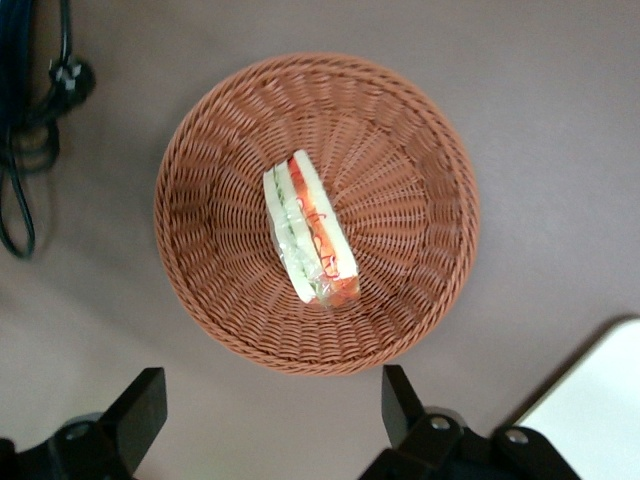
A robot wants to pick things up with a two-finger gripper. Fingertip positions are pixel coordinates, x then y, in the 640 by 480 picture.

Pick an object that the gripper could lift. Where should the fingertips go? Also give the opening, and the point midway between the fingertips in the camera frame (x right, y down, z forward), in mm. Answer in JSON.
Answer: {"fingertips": [[277, 290], [374, 237]], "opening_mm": 88, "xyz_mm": [2, 15, 303]}

